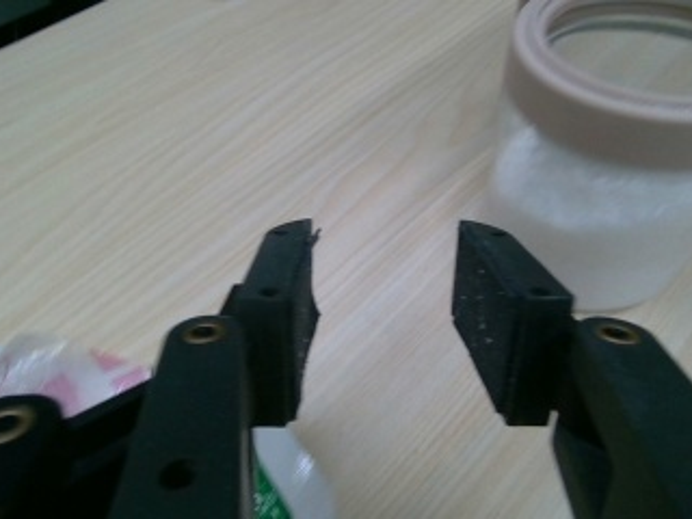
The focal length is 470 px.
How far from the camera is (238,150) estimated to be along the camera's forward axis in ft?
0.879

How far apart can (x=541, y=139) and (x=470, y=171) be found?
0.102 m

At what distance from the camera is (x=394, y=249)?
21.2 cm

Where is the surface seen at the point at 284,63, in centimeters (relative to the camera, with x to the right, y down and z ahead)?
(-4.1, -13.2, 31.7)

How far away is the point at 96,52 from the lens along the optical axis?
1.181 feet

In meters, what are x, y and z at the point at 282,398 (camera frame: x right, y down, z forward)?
(-0.011, 0.024, 0.080)

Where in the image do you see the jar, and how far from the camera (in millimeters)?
[643, 163], 120 millimeters

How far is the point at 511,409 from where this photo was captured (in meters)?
0.084

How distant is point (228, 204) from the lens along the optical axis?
24.3 cm

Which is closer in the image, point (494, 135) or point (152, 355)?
point (152, 355)

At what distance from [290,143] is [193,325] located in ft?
0.674

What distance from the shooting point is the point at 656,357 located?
67mm

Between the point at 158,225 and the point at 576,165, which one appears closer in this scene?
the point at 576,165

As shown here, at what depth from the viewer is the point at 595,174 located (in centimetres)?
12.9

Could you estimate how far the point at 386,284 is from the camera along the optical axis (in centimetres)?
20.2

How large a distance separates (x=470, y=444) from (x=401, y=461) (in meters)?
0.024

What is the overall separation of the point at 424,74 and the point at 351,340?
0.185m

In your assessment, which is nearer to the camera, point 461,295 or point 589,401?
point 589,401
